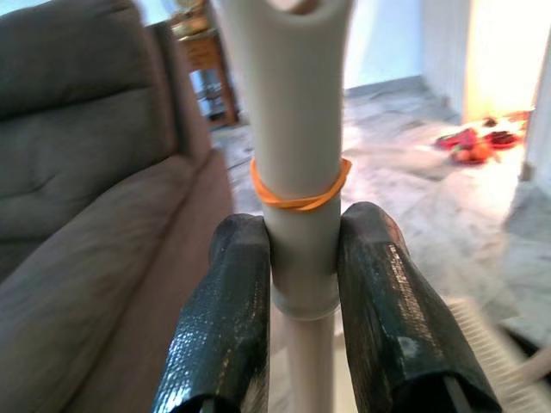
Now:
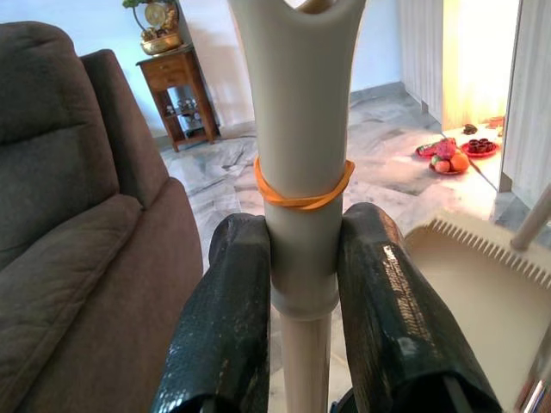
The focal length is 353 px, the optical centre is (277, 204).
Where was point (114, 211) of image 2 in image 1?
[175, 168]
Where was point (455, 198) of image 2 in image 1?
[476, 185]
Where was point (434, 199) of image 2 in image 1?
[455, 185]
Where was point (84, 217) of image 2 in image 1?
[149, 172]
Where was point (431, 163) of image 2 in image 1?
[452, 153]
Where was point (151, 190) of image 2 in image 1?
[201, 155]
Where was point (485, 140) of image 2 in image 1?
[505, 132]
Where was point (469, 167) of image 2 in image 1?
[490, 157]
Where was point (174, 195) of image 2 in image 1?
[217, 164]
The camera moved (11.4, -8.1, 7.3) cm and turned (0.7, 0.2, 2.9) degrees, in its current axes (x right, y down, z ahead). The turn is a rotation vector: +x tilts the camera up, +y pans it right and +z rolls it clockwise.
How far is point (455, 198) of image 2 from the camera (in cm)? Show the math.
Match in image 1: (476, 185)
Lens distortion: small
With the camera's turn undone = (476, 185) rotated by (-0.7, -0.2, -2.9) degrees = (473, 179)
Parallax in y = 179 − 198 = -19 px
Pixels from centre = 179 − 204 = -25 px
Depth = (focal length × move down − pixels from centre × move ahead) / parallax = (353 × (-8.1) − (-25) × 7.3) / (-19) = (-2859.3 − (-182.5)) / (-19) = -2676.8 / (-19) = 140.9 cm
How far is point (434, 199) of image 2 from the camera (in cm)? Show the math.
Match in image 1: (455, 185)
Lens distortion: small
With the camera's turn undone = (455, 185) rotated by (-0.7, -0.2, -2.9) degrees = (452, 180)
Parallax in y = 180 − 199 = -19 px
Pixels from centre = 180 − 204 = -24 px
Depth = (focal length × move down − pixels from centre × move ahead) / parallax = (353 × (-8.1) − (-24) × 7.3) / (-19) = (-2859.3 − (-175.2)) / (-19) = -2684.1 / (-19) = 141.3 cm
